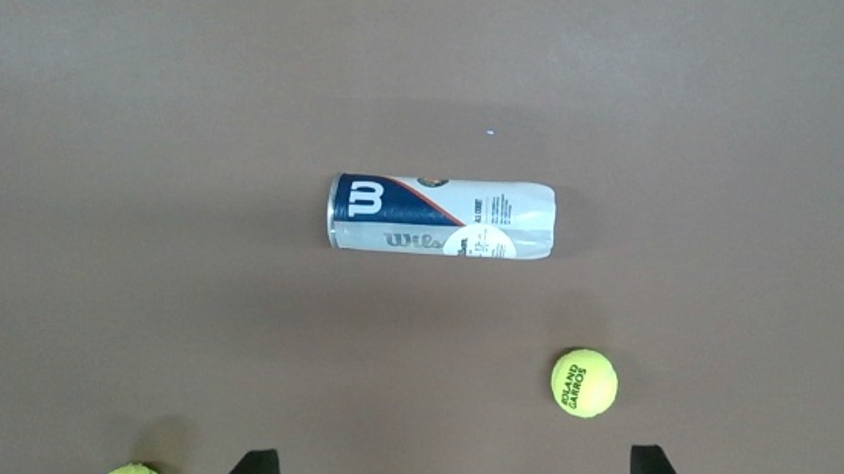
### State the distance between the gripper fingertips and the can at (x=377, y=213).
0.403 meters from the fingertips.

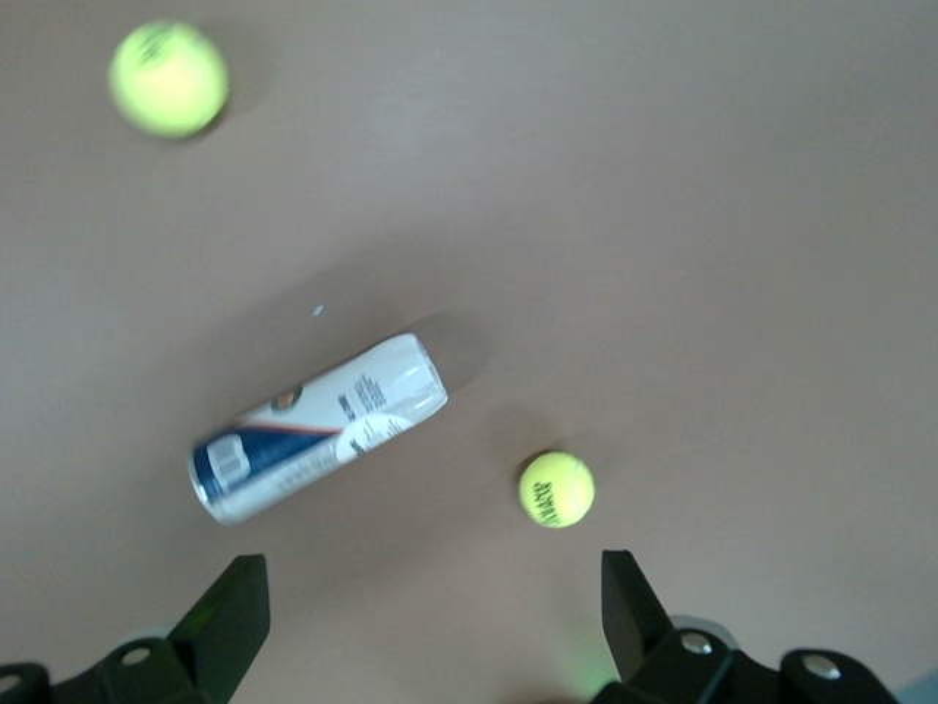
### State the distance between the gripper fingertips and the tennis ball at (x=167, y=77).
0.384 meters from the fingertips.

